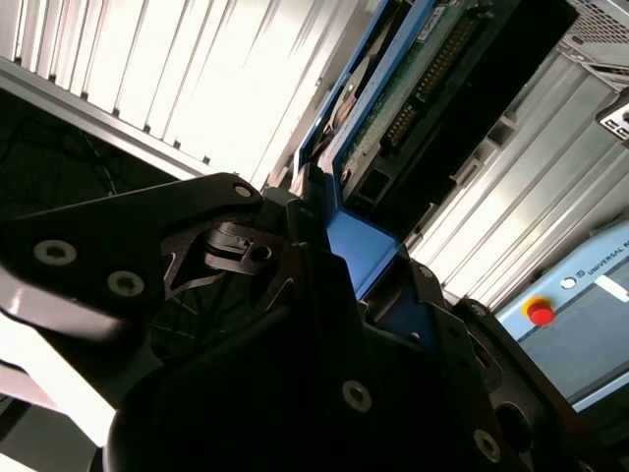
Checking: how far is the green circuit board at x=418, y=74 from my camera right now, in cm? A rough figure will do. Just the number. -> 12
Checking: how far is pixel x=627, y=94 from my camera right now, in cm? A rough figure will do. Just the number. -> 30
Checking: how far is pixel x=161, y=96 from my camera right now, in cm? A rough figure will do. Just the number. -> 45
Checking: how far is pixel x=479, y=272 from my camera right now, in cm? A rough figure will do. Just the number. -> 53
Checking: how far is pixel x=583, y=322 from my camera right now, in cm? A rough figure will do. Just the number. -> 51
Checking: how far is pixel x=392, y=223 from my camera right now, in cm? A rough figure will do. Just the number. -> 13
